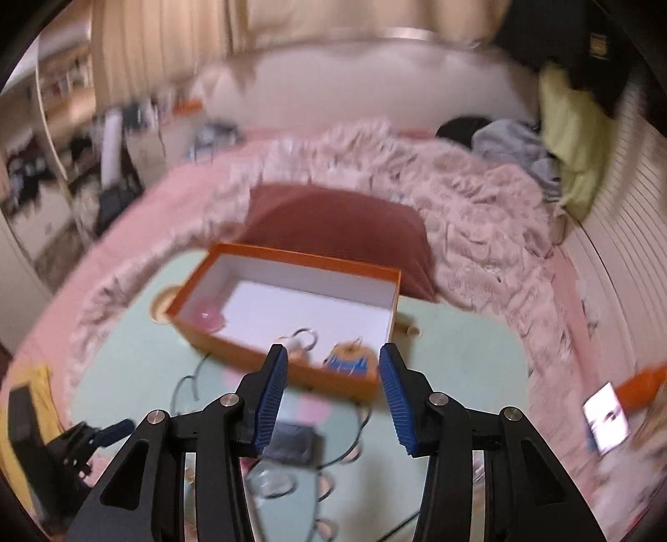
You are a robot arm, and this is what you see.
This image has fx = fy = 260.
Which lies at a shorter distance from the camera: the surface at (449, 412) or the surface at (385, 83)?
the surface at (449, 412)
distance camera the surface at (537, 272)
around 420mm
Which of these two is further from the camera: the surface at (210, 123), the box at (292, 288)?
the surface at (210, 123)
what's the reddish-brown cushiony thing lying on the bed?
it's a pillow.
the depth at the surface at (254, 365)?
around 255mm
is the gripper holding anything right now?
no, there's nothing between its fingers.
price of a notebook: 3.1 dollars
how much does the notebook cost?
the notebook costs 3.1 dollars.
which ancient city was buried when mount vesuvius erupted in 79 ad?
pompeii was buried by that eruption, along with nearby herculaneum.
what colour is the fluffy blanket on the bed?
it's a pale pink.
